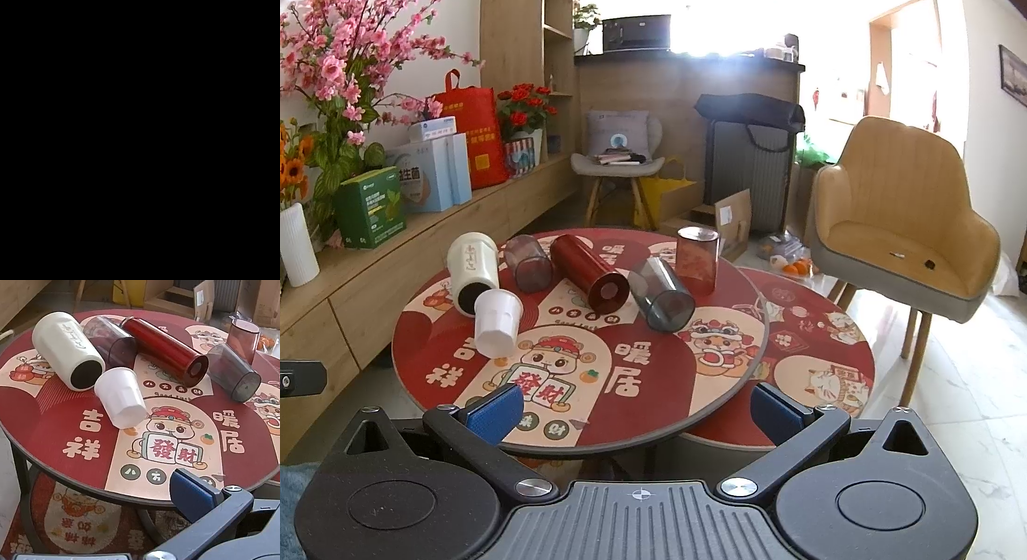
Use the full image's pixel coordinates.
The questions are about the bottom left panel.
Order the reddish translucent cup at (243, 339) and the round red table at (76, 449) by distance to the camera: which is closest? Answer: The round red table is closest.
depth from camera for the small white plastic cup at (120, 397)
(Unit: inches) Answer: The small white plastic cup at (120, 397) sits about 15.6 inches away.
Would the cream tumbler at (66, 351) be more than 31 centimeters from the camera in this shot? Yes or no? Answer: Yes
